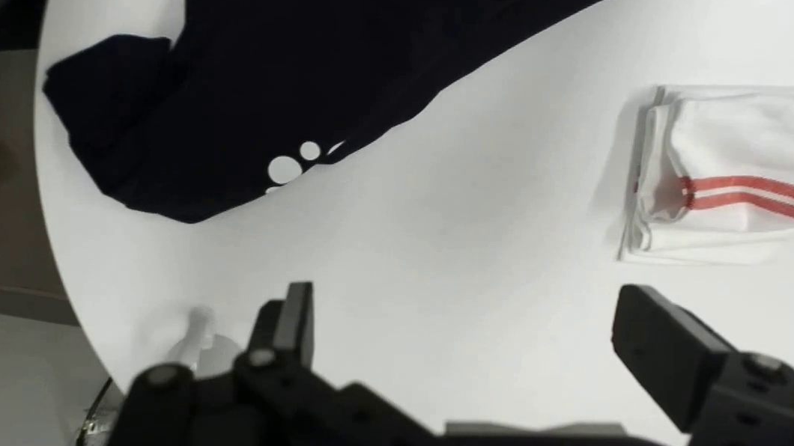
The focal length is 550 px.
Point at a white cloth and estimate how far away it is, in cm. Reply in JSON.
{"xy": [754, 155], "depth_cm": 41.9}
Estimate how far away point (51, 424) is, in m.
1.05
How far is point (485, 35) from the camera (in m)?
0.39
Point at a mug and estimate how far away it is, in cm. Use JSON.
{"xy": [216, 352], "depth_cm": 51.9}
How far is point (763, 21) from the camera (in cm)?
42.2
